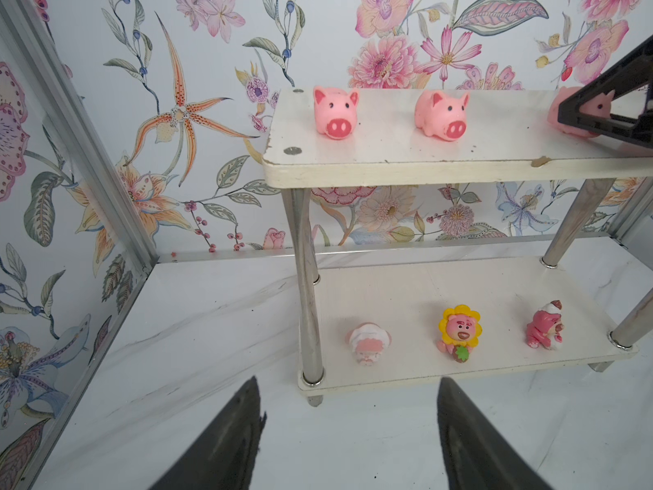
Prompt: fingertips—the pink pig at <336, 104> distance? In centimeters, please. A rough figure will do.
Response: approx. 17 centimeters

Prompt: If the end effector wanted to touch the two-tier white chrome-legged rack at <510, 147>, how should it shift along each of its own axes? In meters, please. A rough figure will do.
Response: right 0.12 meters, up 0.05 meters, forward 0.14 meters

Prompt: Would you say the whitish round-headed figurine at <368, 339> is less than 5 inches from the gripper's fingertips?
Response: nope

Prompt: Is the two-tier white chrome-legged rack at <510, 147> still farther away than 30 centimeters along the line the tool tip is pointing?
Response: nope

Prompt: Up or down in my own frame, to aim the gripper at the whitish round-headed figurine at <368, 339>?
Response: down

